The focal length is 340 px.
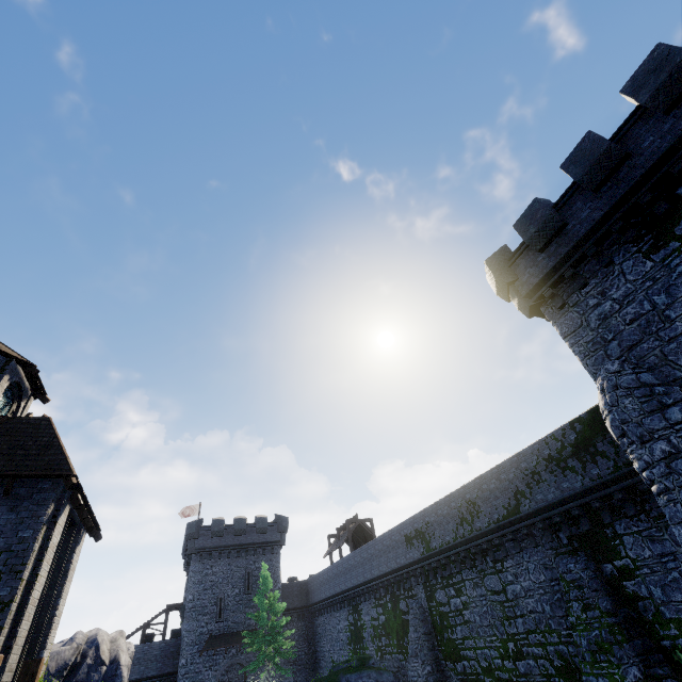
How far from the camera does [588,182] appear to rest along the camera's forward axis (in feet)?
39.1

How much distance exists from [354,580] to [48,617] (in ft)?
81.1

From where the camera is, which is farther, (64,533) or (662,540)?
(64,533)

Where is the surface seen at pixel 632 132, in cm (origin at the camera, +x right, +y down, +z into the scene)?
(954, -682, 1116)

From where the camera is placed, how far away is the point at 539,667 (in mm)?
15234

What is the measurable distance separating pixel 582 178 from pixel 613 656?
54.5 ft

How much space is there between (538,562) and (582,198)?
15888 millimetres

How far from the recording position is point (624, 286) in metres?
11.2

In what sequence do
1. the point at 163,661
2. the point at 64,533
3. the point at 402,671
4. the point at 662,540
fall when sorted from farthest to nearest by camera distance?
the point at 163,661 > the point at 402,671 > the point at 64,533 > the point at 662,540

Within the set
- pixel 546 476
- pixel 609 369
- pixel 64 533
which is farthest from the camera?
pixel 546 476

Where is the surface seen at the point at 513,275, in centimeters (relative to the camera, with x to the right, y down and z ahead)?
(746, -284, 1479)

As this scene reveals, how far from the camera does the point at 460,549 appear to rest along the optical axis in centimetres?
1981

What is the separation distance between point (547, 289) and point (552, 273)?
63 cm

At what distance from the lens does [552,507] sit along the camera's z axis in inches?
598

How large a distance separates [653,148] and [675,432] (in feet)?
28.0

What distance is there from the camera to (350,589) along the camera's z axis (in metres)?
31.6

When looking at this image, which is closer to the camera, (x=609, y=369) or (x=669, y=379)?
(x=669, y=379)

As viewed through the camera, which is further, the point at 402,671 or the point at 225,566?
the point at 225,566

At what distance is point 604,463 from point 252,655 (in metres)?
39.3

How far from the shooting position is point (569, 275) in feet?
41.6

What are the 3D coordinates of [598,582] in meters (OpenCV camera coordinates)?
(9.98, 9.36, 13.23)

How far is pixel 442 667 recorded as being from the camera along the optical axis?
67.2ft

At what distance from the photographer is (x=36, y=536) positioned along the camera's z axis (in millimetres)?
10766
